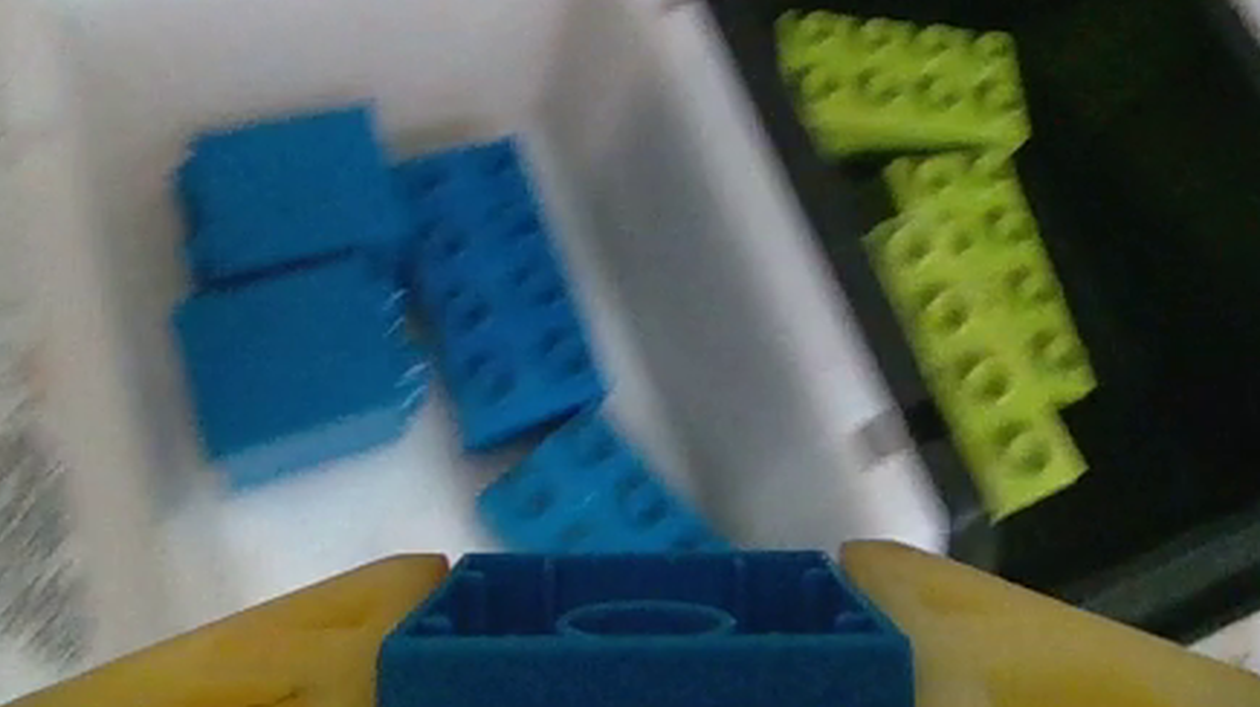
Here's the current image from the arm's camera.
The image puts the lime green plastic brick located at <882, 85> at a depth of 11.1 inches.
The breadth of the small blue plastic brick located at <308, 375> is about 1.6 inches.
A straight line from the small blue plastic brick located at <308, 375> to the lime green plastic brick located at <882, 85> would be 6.1 inches long.
